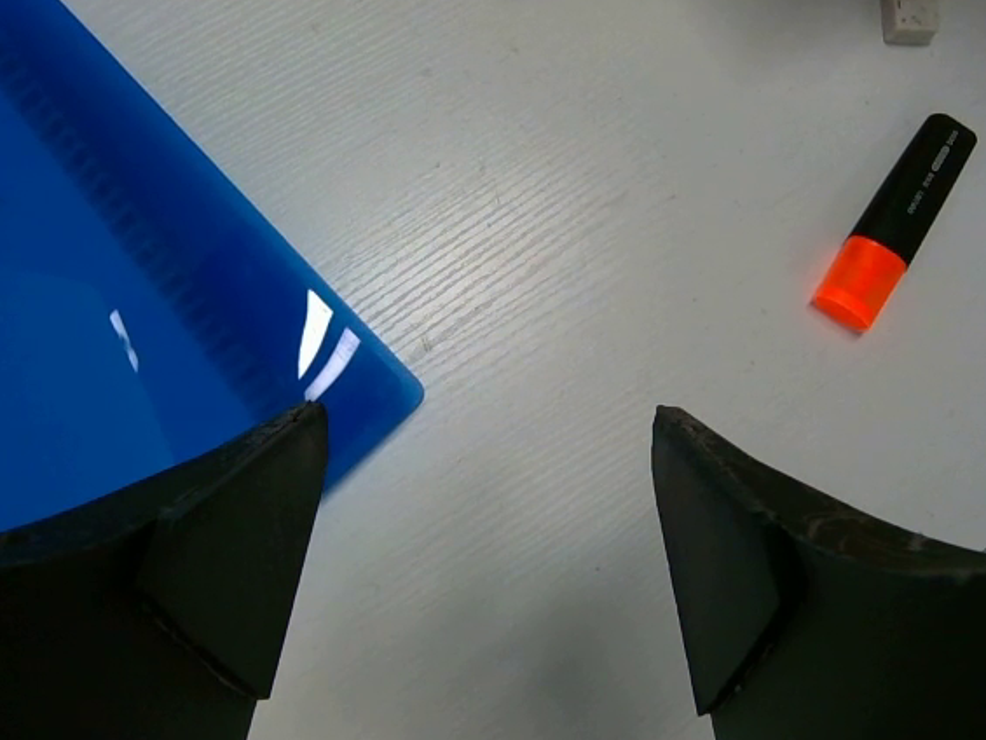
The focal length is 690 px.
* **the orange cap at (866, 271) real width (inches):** 1.0
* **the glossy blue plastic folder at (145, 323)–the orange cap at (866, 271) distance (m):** 0.290
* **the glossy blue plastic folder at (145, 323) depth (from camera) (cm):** 26.4
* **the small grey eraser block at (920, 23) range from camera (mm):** 305
